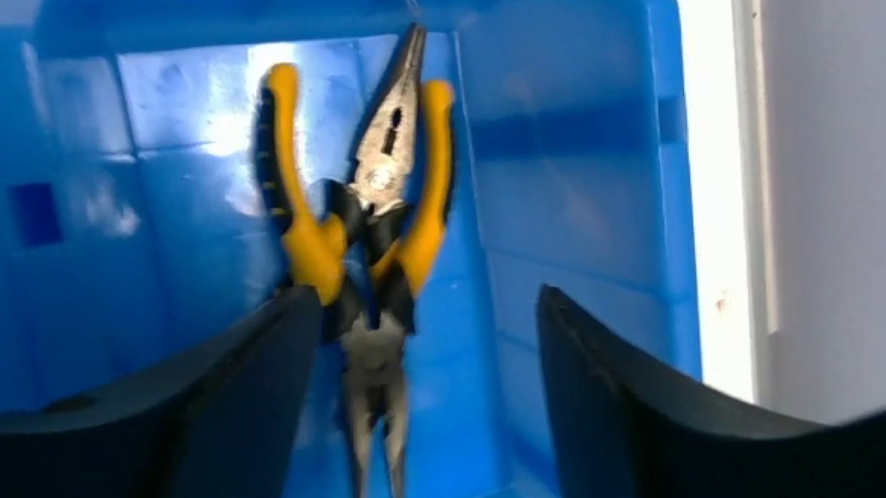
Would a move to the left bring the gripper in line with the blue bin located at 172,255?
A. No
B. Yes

B.

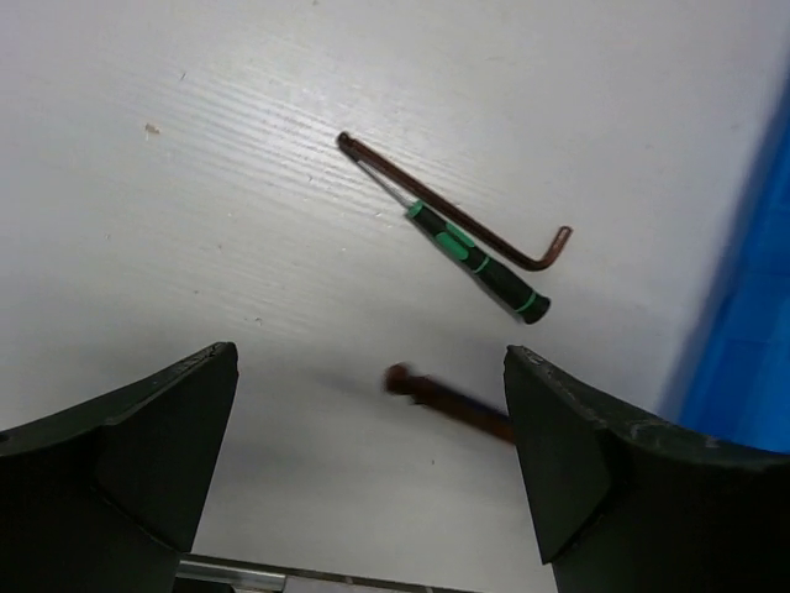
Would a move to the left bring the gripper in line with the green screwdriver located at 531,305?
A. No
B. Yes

A.

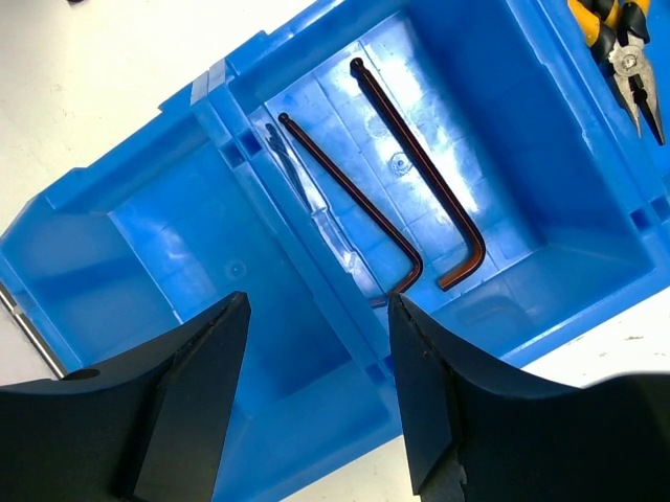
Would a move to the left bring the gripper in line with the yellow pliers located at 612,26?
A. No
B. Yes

A.

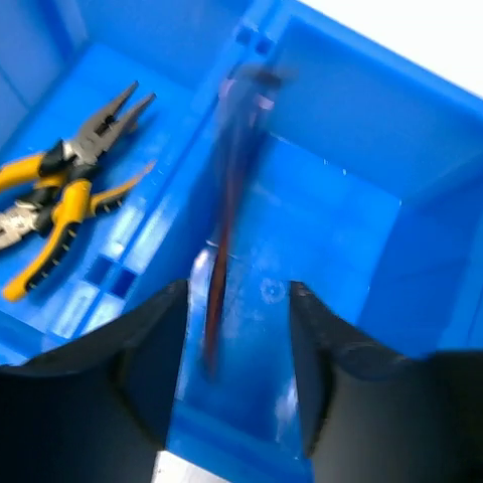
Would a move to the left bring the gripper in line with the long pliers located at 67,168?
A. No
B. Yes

B.

